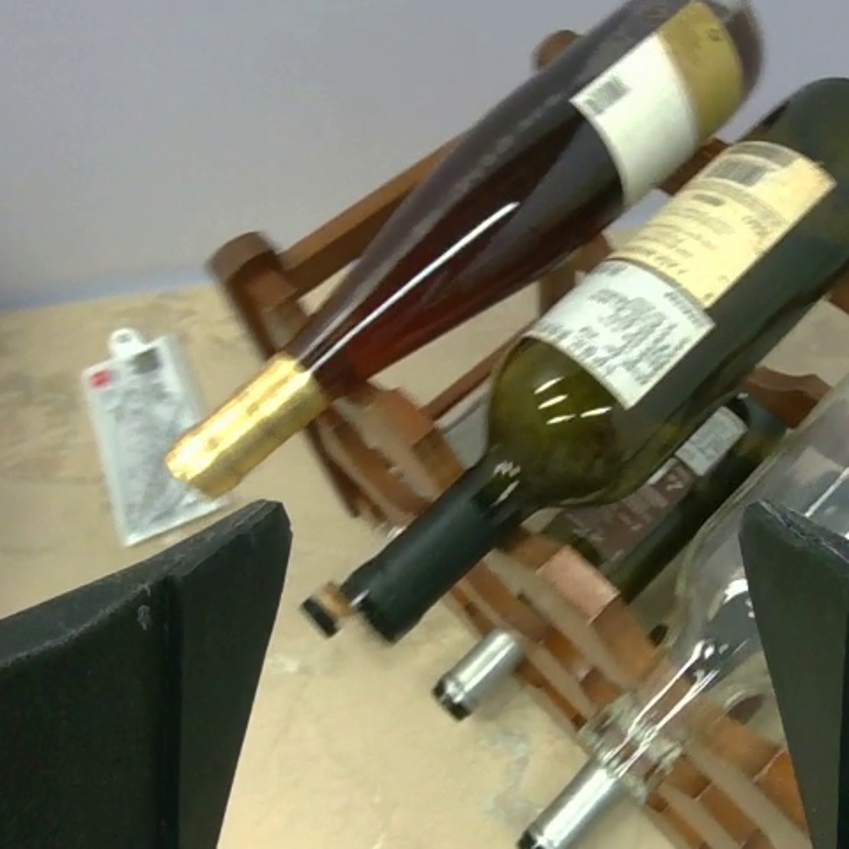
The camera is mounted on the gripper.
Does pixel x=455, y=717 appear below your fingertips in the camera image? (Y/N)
Y.

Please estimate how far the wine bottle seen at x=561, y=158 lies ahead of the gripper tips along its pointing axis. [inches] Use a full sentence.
Looking down the gripper's axis, the fingertips are behind the wine bottle seen at x=561, y=158 by 8.1 in.

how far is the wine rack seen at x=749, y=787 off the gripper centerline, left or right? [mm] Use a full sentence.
Taken left-right from the claw, the wine rack seen at x=749, y=787 is located 74 mm to the right.

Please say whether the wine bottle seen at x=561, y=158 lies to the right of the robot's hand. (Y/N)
Y

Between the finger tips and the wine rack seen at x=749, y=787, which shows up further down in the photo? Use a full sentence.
In the photo, the wine rack seen at x=749, y=787 appears further down.

